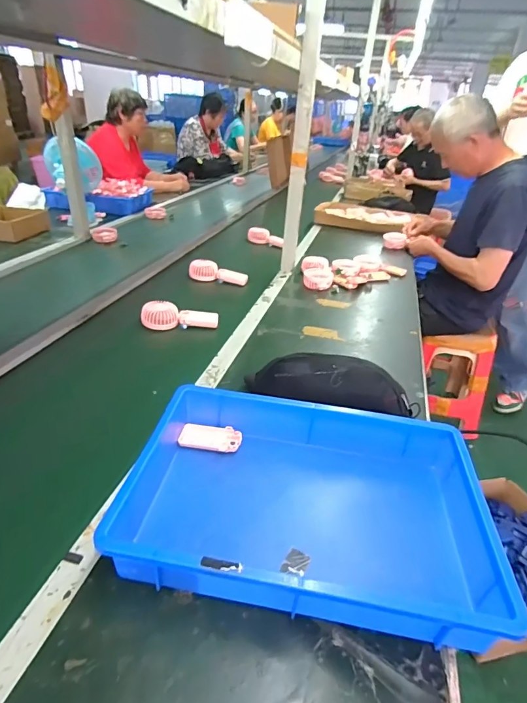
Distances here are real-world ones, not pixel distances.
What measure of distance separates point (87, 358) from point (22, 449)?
0.775ft

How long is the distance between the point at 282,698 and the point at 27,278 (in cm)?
138.9

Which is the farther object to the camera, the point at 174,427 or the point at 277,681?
the point at 174,427

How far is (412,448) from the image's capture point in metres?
0.624

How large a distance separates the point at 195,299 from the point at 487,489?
103.9 cm

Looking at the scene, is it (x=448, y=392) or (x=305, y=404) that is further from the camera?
(x=448, y=392)

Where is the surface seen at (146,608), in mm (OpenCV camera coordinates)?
(-126, 276, 438)

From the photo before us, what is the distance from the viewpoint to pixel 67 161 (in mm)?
1336

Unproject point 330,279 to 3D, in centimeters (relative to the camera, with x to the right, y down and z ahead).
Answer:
(19.8, -21.2, 120.8)

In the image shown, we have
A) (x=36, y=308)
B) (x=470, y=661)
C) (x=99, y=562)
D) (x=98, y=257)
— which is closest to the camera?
(x=99, y=562)

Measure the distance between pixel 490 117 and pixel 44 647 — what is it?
161.9 centimetres

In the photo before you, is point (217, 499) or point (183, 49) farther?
point (183, 49)

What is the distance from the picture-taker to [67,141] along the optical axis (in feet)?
4.234

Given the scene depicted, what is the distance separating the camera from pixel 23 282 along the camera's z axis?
4.437ft

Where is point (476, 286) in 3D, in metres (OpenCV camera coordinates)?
(0.714, -0.216, 1.367)

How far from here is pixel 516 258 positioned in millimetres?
1320

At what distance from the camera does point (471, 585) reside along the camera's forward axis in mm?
482

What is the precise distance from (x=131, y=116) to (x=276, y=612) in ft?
7.927

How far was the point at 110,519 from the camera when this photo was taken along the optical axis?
17.17 inches

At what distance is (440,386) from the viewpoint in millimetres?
1993

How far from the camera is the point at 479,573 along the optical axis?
19.13 inches

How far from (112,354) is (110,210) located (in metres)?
1.051

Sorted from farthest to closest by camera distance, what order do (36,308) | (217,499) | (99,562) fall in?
(36,308) > (217,499) > (99,562)
